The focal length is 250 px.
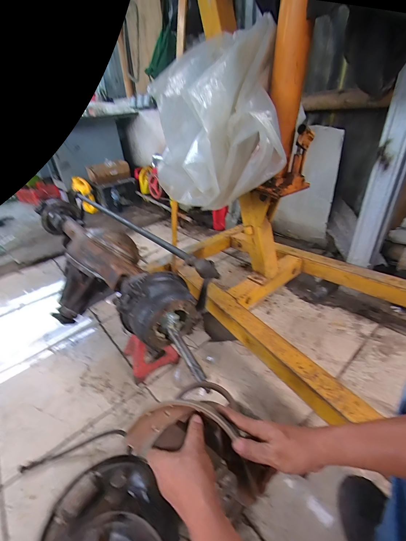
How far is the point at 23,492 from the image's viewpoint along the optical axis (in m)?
0.612

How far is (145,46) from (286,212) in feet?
4.983

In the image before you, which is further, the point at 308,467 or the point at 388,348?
the point at 388,348

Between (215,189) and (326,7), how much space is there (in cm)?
42.0

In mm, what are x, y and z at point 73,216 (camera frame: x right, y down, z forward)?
(-674, -279, 1313)

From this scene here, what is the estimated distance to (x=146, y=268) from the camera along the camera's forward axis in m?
1.156

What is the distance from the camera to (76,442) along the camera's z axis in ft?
2.292

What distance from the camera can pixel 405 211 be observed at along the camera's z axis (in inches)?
42.89

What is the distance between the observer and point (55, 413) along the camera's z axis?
0.800 meters

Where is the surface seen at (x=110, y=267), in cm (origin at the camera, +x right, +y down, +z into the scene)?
(-28.4, -1.1, 77.8)

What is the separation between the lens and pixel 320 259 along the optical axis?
43.92 inches

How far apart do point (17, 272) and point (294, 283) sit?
155.3 cm

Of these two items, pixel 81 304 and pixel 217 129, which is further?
pixel 81 304

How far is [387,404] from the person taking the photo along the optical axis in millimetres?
735

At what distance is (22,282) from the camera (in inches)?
55.11

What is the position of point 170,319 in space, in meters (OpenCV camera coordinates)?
(-0.084, 0.125, 0.643)

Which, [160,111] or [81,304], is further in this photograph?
[81,304]

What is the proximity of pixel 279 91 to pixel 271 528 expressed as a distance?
3.317 ft

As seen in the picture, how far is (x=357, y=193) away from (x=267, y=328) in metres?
0.965

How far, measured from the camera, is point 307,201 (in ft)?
4.733

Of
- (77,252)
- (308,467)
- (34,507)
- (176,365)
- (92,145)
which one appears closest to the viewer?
(308,467)

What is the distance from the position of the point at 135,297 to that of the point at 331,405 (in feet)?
1.692

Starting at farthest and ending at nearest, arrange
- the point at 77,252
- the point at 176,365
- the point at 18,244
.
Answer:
1. the point at 18,244
2. the point at 176,365
3. the point at 77,252
